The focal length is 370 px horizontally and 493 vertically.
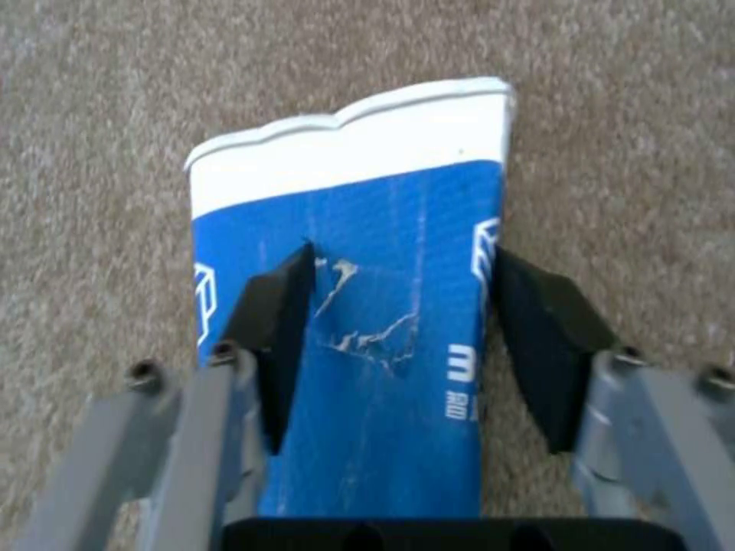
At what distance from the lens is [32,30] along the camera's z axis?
176 millimetres

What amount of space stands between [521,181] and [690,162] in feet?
0.156

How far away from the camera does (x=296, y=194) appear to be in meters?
0.135

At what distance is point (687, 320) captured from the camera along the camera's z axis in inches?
4.09

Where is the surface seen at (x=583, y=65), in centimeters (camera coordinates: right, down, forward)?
(7.2, -5.2, 12.0)

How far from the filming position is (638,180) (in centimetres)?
11.2

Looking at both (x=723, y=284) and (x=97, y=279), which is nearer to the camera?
(x=723, y=284)

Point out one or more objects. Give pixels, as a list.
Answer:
- cup (360, 305)

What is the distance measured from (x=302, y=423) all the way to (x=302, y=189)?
6.2 cm

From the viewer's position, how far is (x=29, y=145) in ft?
0.567

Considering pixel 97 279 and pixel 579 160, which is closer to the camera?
pixel 579 160

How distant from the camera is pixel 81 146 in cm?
16.6

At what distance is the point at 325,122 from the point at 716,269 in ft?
0.422

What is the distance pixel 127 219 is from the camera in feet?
0.513

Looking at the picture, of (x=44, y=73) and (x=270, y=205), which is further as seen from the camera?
(x=44, y=73)

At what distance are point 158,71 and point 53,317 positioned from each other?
9.2cm

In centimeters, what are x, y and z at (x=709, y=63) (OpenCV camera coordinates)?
(10.7, -5.0, 11.2)

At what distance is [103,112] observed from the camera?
0.545ft
